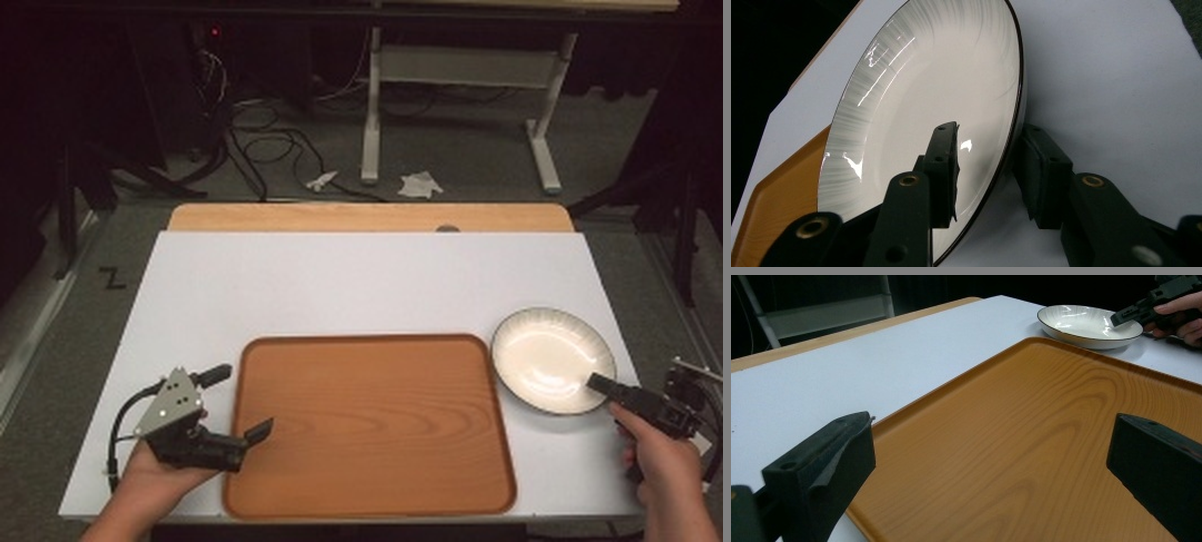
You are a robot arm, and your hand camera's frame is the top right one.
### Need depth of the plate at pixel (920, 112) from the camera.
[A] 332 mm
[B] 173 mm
[B] 173 mm

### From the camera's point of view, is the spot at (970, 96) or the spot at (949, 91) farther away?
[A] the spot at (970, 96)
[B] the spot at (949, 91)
[B] the spot at (949, 91)

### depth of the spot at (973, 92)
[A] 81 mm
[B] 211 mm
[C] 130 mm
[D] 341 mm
[C] 130 mm

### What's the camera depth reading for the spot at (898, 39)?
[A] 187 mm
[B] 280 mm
[A] 187 mm

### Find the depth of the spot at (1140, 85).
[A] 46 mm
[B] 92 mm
[B] 92 mm

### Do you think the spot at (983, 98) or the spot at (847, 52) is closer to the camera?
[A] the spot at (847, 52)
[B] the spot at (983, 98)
[B] the spot at (983, 98)

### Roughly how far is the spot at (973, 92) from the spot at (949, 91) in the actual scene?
28 mm.

